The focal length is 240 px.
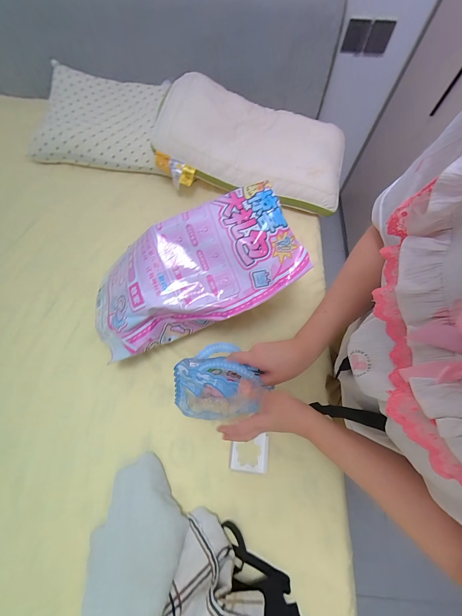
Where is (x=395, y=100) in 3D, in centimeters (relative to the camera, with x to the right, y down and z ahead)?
(69.8, -87.7, 103.5)

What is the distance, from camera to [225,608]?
15.25 inches

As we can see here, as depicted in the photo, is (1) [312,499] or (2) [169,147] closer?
(1) [312,499]

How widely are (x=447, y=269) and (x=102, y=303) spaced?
635 millimetres

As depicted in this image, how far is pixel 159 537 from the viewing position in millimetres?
475

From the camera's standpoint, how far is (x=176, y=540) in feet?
1.57

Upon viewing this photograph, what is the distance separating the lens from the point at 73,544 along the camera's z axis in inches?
20.54

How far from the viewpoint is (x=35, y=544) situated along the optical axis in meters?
0.51

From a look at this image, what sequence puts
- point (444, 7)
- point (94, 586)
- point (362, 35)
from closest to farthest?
point (94, 586) < point (444, 7) < point (362, 35)

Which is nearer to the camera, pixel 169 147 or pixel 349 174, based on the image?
pixel 169 147

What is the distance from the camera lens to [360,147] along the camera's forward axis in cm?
125.2

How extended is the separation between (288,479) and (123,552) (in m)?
0.35

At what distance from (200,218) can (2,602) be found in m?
0.82

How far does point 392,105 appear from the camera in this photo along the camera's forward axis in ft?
3.47

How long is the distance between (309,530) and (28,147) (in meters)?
1.45

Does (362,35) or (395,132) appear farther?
(395,132)

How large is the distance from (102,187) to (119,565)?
1045mm

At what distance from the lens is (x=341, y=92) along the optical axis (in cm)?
102.6

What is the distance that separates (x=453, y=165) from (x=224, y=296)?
0.40 m

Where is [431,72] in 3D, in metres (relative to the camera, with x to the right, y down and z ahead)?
(0.773, -0.909, 0.943)

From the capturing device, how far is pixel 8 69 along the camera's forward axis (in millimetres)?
1020

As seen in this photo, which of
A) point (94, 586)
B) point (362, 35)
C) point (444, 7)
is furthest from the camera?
point (362, 35)

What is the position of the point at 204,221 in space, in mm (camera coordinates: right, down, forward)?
(-55, -177, 499)
